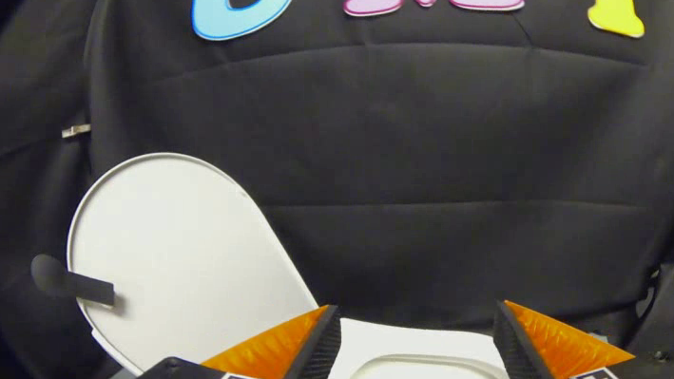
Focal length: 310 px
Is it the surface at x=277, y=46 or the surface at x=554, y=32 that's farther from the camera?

Of the surface at x=277, y=46 and the surface at x=554, y=32, the more distant from the viewpoint is the surface at x=277, y=46.

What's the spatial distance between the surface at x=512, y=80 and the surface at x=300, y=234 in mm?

The surface at x=512, y=80 and the surface at x=300, y=234 are 591 millimetres apart.

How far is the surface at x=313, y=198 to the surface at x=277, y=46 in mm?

The Euclidean distance from the surface at x=313, y=198 to the surface at x=277, y=46 measures 375 millimetres.

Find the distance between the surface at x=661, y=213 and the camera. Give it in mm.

Measured from the camera, the surface at x=661, y=213 is 442 millimetres away.

